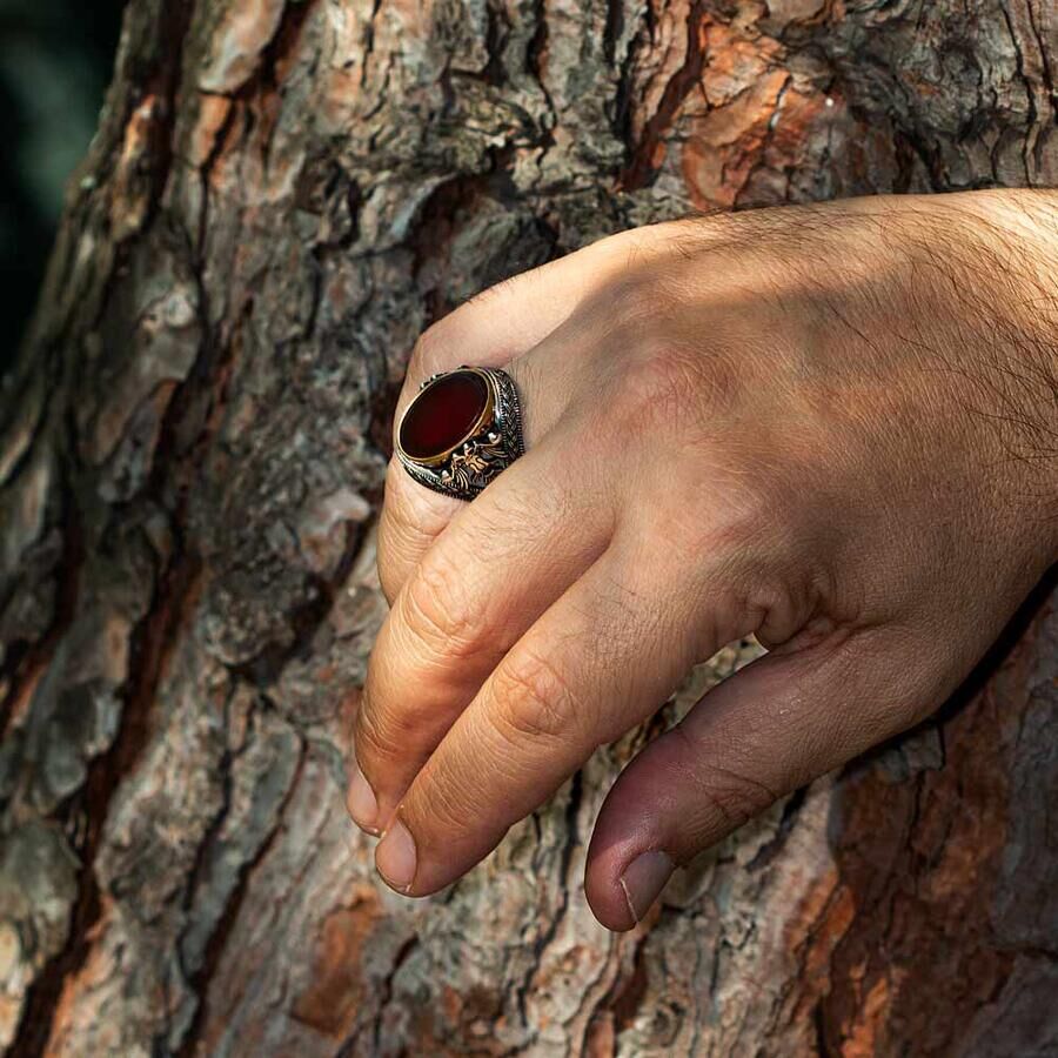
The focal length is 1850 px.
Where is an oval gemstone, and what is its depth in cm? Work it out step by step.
Location: (443, 414)
Edge pixels: (406, 453), (480, 375)
Size in pixels = sqrt((480 - 406)^2 + (453 - 375)^2) = 108 px
Actual size ≈ 1.6 cm
Distance from the camera = focal length * actual size / size in pixels = 1850 * 1.6 / 108 = 27.4 cm
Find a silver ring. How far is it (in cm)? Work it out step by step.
Location: (461, 430)
Edge pixels: (420, 483), (506, 372)
Size in pixels = sqrt((506 - 420)^2 + (483 - 372)^2) = 140 px
Actual size ≈ 2.1 cm
Distance from the camera = focal length * actual size / size in pixels = 1850 * 2.1 / 140 = 27.8 cm
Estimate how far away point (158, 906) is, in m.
0.354
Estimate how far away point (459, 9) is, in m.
0.320
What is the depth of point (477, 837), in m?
0.268
